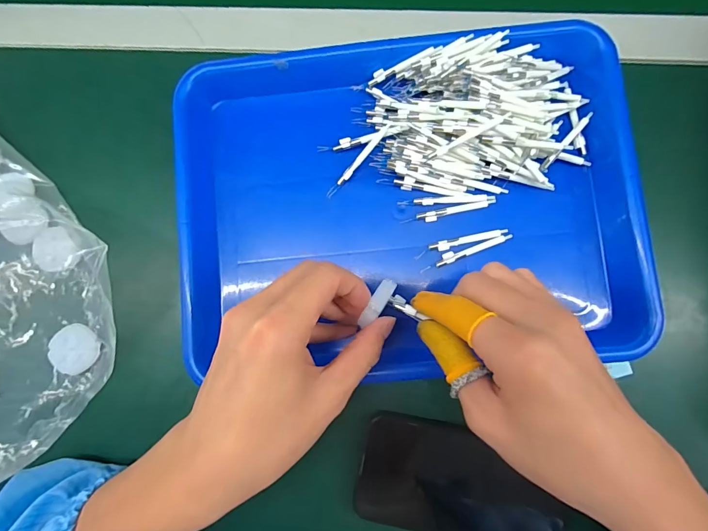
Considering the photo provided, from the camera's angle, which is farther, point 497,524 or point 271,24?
point 271,24

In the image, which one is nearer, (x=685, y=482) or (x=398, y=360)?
(x=685, y=482)

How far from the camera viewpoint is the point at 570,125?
28.8 cm

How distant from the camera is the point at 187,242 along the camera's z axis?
0.272 meters

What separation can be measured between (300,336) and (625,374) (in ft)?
0.813

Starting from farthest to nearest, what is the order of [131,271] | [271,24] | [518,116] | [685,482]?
[271,24]
[131,271]
[518,116]
[685,482]

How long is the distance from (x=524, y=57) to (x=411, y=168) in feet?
0.365

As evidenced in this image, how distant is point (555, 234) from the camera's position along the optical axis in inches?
11.26

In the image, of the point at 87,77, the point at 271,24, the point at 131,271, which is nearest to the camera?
the point at 131,271

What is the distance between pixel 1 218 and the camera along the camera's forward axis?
0.303 m

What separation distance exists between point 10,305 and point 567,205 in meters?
0.447

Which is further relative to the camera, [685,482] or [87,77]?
[87,77]

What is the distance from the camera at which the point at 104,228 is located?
0.299 metres

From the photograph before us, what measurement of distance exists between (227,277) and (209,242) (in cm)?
2.9

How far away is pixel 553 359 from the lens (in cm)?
16.5

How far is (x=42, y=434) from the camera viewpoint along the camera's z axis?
11.38 inches

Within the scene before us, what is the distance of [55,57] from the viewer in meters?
0.327

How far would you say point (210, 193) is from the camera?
29.0 centimetres

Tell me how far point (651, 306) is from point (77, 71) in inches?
19.32

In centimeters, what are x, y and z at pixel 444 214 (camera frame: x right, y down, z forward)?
(6.9, -3.9, 28.3)

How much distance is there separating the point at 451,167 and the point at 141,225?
25.2cm

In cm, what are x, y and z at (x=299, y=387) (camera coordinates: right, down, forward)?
(-2.7, 6.2, 19.1)

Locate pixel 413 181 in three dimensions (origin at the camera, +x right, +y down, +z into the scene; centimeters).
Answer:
(4.5, -6.3, 28.3)
